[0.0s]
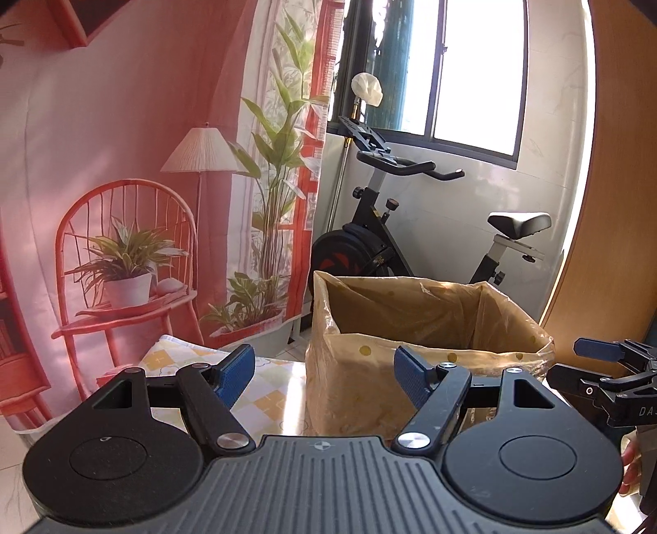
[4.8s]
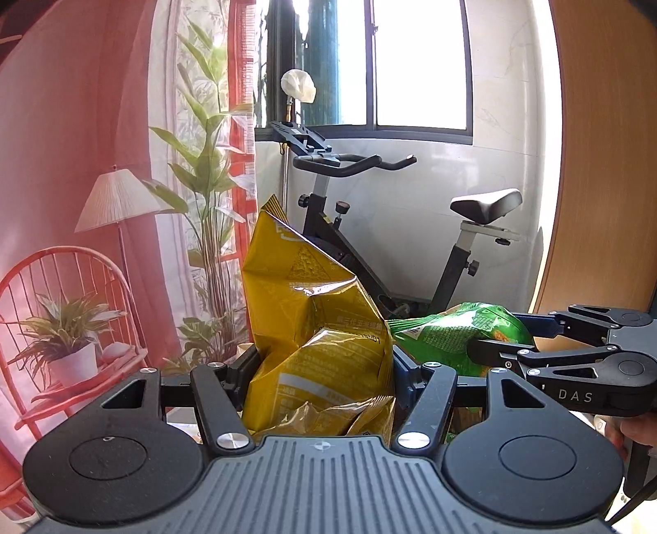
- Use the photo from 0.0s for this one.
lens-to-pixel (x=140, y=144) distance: 0.572 meters
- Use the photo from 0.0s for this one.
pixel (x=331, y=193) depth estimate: 1.640 meters
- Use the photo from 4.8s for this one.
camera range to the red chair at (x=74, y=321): 0.527 meters
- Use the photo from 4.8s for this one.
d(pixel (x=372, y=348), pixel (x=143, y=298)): 0.752 meters
